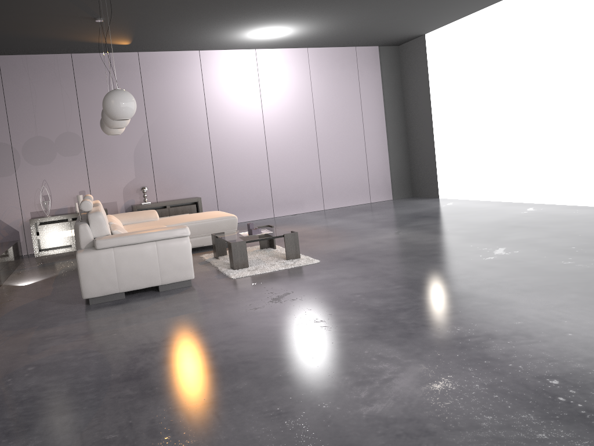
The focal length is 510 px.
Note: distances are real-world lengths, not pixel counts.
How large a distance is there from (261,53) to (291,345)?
280 inches

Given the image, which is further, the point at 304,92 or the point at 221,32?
the point at 304,92

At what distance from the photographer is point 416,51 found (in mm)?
9628

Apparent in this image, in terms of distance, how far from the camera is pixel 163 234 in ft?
14.6

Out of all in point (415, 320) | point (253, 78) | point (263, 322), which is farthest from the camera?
point (253, 78)

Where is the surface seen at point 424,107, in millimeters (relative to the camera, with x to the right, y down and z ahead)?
(2395, -1681, 9620)

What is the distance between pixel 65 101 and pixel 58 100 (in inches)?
3.9

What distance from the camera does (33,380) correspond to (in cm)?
274

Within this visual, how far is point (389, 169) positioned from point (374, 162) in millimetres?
366

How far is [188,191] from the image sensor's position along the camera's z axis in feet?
28.5

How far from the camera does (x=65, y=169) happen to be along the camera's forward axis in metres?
7.99

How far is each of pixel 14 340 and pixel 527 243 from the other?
4335 mm

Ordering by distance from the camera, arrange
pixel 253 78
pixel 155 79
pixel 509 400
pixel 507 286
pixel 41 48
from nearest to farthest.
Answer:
pixel 509 400, pixel 507 286, pixel 41 48, pixel 155 79, pixel 253 78

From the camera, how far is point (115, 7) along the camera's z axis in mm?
6033

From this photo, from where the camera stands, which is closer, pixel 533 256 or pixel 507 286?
pixel 507 286

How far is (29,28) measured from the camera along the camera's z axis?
255 inches

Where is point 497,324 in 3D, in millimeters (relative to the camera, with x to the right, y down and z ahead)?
(1107, 700, 2829)

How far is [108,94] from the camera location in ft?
15.6

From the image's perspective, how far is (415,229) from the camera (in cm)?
635

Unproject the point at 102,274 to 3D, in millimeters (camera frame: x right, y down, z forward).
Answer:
(-1613, 636, 4259)

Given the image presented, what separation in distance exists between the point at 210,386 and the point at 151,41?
6478 millimetres

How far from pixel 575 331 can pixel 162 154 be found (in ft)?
23.2

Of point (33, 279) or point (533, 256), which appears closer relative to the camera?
point (533, 256)
